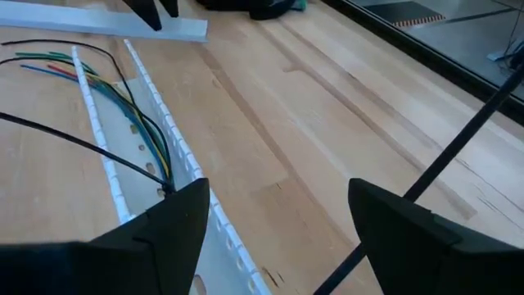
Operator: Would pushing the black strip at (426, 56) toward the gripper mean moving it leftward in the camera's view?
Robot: Yes
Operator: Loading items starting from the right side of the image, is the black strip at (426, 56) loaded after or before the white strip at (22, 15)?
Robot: Before
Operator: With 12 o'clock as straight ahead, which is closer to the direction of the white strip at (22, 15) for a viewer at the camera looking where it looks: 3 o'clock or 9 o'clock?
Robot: 9 o'clock
